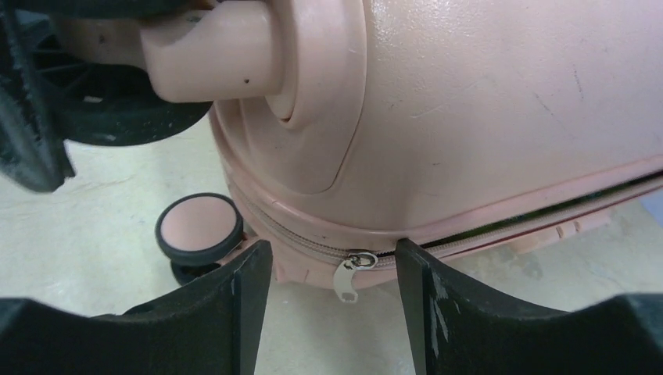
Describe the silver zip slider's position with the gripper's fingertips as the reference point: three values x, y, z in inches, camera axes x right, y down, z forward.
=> (0.5, 0.2, 0.2)
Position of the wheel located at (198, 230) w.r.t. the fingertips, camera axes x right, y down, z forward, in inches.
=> (-3.4, -0.1, 2.6)
